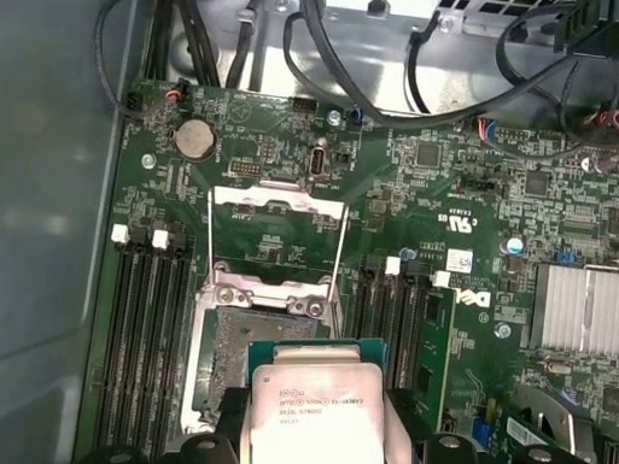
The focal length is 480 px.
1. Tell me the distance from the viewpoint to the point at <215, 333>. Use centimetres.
25
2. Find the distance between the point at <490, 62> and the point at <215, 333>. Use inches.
8
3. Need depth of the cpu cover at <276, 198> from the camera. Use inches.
10
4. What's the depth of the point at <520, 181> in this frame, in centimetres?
25
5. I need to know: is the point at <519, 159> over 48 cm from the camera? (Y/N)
N
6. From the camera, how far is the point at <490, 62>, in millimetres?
271
